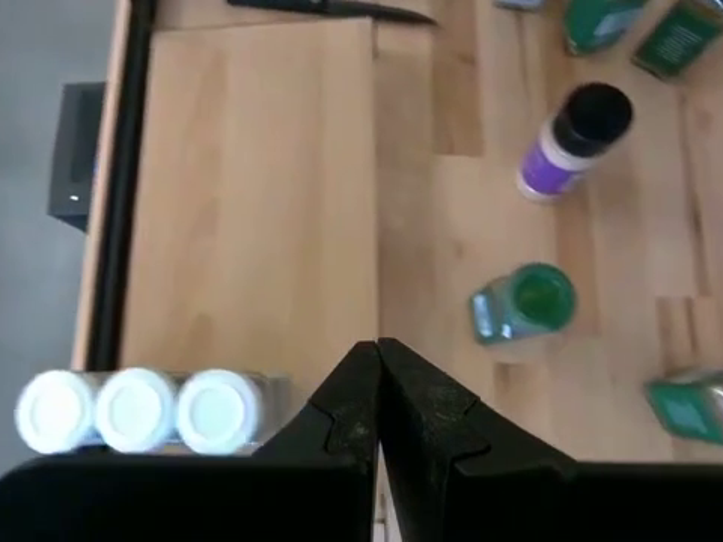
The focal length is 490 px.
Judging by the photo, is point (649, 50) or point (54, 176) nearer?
point (649, 50)

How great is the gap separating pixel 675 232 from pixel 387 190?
0.242 m

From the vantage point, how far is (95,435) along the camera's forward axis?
0.840 ft

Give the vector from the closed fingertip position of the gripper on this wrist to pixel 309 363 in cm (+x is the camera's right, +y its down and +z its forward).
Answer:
(-4.1, 4.9, 25.1)

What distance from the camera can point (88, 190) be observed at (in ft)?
2.453

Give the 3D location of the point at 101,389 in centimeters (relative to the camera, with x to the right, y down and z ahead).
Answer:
(-14.6, 6.7, 26.3)

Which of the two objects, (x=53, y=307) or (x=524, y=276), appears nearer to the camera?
(x=524, y=276)

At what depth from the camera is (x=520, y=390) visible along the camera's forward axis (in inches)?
15.66

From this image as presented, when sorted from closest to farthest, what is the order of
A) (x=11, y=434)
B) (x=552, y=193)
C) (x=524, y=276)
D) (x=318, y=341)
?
(x=524, y=276), (x=318, y=341), (x=552, y=193), (x=11, y=434)

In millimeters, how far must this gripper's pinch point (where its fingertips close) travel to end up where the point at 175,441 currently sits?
198

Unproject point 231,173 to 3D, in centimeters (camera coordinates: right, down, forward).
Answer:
(-10.8, -8.0, 39.5)

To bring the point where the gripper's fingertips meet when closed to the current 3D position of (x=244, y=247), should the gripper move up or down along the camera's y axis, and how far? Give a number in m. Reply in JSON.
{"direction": "up", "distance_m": 0.038}

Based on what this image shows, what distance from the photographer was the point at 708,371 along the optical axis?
0.347 m

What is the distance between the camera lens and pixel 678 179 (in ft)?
1.422

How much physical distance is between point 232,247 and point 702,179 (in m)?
0.399

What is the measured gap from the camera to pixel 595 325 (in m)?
0.408

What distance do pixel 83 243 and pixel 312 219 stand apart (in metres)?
1.156

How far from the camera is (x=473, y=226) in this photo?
0.428m

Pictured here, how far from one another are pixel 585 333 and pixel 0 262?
1471mm

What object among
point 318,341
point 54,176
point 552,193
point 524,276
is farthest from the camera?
point 54,176

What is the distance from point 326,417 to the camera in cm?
6.7

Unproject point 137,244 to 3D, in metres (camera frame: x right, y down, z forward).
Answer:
(-0.182, -0.021, 0.383)

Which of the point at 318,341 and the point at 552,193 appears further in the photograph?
the point at 552,193

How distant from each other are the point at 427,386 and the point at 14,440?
1.479 meters

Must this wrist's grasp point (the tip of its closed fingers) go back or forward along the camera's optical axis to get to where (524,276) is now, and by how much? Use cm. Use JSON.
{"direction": "forward", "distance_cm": 19.8}

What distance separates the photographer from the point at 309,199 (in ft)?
1.277

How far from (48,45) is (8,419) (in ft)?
3.595
